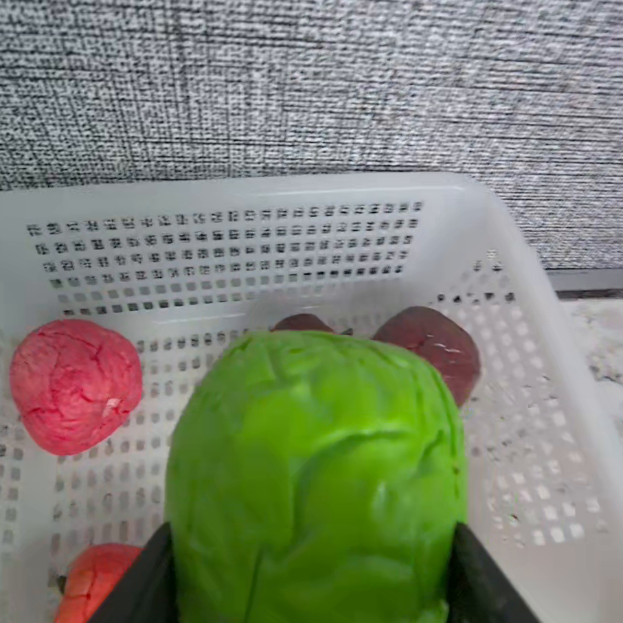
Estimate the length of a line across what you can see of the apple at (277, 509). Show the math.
True size ≈ 5.7 cm
Edge pixels: (165, 509), (466, 509)
Size in pixels = 466 - 165 = 301 px
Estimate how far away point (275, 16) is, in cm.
23.0
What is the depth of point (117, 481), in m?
0.284
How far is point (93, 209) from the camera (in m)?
0.262
